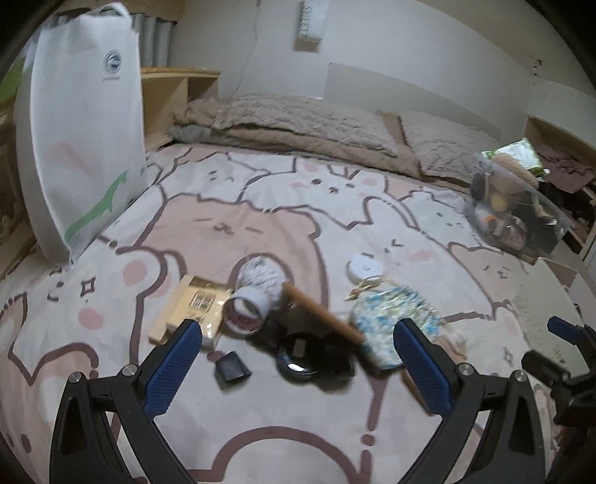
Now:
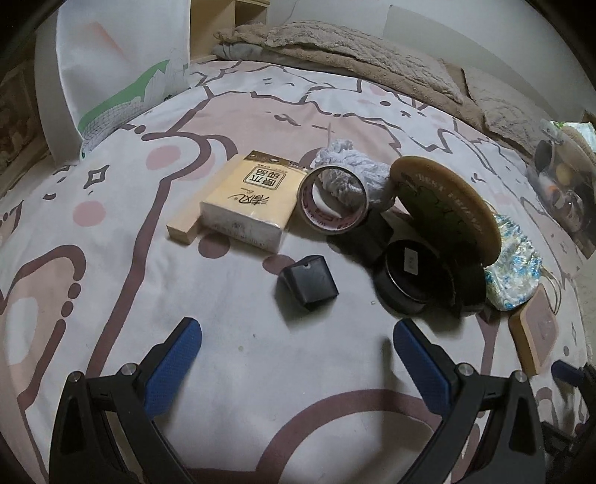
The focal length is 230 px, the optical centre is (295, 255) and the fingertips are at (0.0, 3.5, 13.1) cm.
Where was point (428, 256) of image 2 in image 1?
[315, 340]
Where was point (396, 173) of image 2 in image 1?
[286, 291]
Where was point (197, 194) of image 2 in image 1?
[162, 312]
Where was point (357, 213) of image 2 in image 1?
[259, 322]
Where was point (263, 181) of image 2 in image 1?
[201, 305]
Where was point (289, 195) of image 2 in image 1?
[216, 315]
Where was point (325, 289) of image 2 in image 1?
[237, 372]
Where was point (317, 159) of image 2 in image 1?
[240, 276]
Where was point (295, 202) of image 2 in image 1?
[220, 319]
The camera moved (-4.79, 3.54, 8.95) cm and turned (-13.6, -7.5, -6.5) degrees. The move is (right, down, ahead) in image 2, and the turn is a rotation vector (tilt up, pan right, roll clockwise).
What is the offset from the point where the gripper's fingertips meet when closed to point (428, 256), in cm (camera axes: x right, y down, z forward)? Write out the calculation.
Match in image 1: (315, 340)
Lens distortion: too large to triangulate
Estimated depth ≈ 13.6 cm
Right of the camera ≈ 8.9 cm
Down from the camera ≈ 0.1 cm
From the fingertips = (right, down, depth) - fingertips = (8.9, 0.1, 13.6) - (0.0, 3.5, 13.1) = (8.9, -3.4, 0.5) cm
Between the fingers? no
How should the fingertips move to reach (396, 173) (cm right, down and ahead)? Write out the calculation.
Match in image 1: (286, 291)
Lens distortion: too large to triangulate
Estimated depth ≈ 13.7 cm
Right of the camera ≈ 6.8 cm
Down from the camera ≈ -5.6 cm
From the fingertips = (right, down, depth) - fingertips = (6.8, -5.6, 13.7) - (0.0, 3.5, 13.1) = (6.8, -9.1, 0.6) cm
Between the fingers? no
